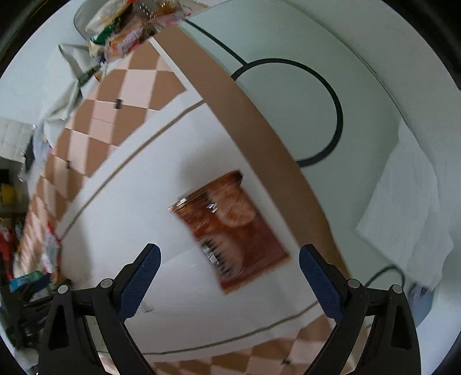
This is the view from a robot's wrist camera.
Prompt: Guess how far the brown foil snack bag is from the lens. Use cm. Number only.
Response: 13.0

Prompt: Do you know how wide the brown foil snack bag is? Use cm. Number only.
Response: 5.2

